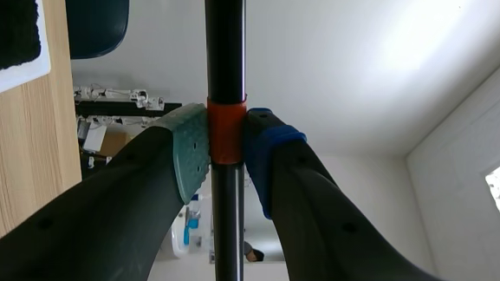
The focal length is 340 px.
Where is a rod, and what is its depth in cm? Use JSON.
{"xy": [225, 7], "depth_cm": 10.4}
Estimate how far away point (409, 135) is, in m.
2.509
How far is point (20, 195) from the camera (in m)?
0.454
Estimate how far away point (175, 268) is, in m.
2.183
